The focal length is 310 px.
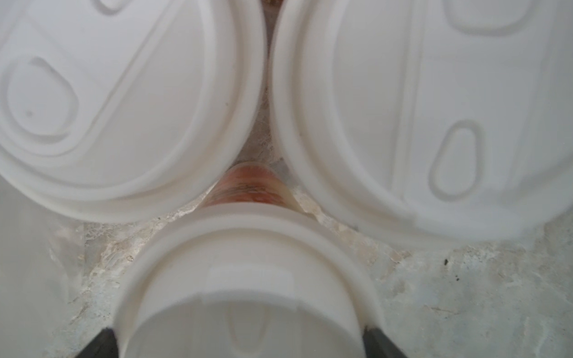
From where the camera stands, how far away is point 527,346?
0.315 metres

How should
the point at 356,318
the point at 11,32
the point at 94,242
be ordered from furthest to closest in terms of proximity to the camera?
the point at 94,242
the point at 356,318
the point at 11,32

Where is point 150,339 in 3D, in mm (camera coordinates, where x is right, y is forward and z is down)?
(-35, 74, 38)

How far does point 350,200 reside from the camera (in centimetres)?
8.8

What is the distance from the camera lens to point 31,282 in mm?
262

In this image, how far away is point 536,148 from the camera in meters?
0.080

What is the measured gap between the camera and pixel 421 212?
8.1 centimetres

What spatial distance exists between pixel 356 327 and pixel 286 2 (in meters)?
0.081

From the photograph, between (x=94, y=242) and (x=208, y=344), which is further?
(x=94, y=242)

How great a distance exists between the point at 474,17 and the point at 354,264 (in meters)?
0.064

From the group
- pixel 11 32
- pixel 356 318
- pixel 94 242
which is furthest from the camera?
pixel 94 242

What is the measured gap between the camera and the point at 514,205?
0.272 ft

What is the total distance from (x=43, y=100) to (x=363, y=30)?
78mm

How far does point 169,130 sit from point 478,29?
0.074 m

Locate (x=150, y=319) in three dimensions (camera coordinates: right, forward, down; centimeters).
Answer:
(-3.4, 7.3, 3.3)

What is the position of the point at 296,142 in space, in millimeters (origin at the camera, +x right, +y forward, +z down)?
(2, 85, -9)

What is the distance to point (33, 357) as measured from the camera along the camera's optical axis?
277 millimetres

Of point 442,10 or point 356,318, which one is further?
point 356,318

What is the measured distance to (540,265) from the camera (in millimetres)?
299

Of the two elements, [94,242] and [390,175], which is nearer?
[390,175]

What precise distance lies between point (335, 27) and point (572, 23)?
5.1 cm

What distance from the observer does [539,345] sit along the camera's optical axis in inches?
12.43
